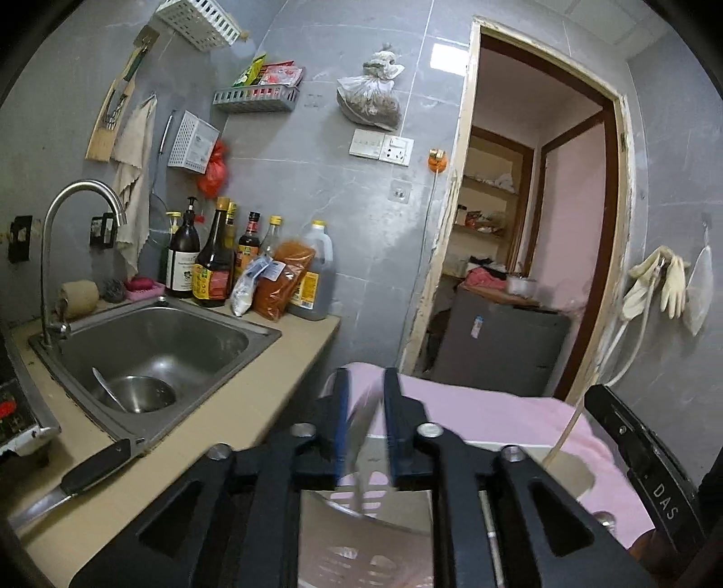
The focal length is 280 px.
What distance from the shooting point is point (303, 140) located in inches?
27.77

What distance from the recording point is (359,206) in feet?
2.407

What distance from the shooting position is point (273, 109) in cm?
66.5

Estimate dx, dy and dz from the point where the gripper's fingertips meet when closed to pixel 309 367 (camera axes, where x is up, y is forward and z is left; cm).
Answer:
(-7.4, 34.0, 9.3)

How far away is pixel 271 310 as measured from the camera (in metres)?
0.642

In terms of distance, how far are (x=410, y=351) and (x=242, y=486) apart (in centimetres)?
77.8

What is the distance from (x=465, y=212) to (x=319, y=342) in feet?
5.894

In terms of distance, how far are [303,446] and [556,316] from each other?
55.88 inches

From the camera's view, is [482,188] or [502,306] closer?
[502,306]

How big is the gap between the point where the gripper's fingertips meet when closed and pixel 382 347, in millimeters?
688

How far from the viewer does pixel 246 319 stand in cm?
60.2

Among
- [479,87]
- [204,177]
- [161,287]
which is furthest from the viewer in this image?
[479,87]

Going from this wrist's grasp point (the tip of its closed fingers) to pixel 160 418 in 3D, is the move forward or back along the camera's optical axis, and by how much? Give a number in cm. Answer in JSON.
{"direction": "forward", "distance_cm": 9.8}

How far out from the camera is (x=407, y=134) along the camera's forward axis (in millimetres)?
680

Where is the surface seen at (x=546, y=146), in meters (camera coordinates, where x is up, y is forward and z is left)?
(1.198, 1.504, -1.385)

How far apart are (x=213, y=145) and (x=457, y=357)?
1.398 meters

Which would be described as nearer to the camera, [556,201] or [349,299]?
[349,299]

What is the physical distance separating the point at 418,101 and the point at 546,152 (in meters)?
1.593

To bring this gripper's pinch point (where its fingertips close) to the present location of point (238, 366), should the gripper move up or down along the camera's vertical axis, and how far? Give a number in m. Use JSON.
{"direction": "down", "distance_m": 0.060}

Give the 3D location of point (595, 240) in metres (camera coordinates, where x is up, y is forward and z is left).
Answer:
(0.323, 0.994, -1.158)

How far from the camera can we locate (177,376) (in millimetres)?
517

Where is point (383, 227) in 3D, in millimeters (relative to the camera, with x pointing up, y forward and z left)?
(213, 742, -57)

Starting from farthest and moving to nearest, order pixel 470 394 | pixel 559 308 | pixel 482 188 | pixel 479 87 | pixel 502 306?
pixel 482 188
pixel 479 87
pixel 559 308
pixel 502 306
pixel 470 394

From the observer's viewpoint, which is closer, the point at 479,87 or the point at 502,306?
the point at 502,306

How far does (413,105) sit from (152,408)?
998mm

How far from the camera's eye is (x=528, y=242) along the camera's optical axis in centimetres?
175.8

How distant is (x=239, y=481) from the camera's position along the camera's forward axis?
6.1 centimetres
